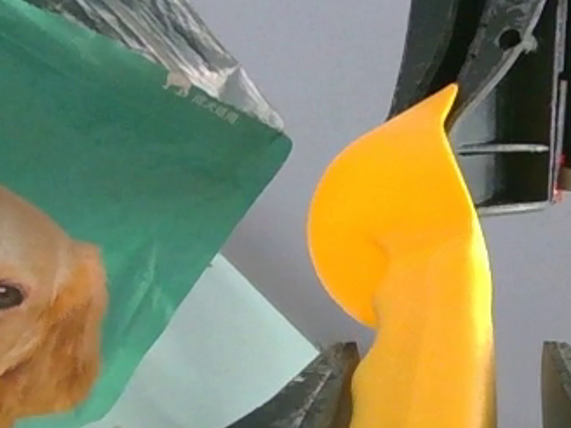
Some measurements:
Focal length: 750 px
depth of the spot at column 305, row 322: 0.923 m
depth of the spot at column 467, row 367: 0.116 m
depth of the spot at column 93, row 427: 0.608 m
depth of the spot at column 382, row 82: 0.815 m
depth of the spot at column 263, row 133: 0.264 m
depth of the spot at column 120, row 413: 0.629 m
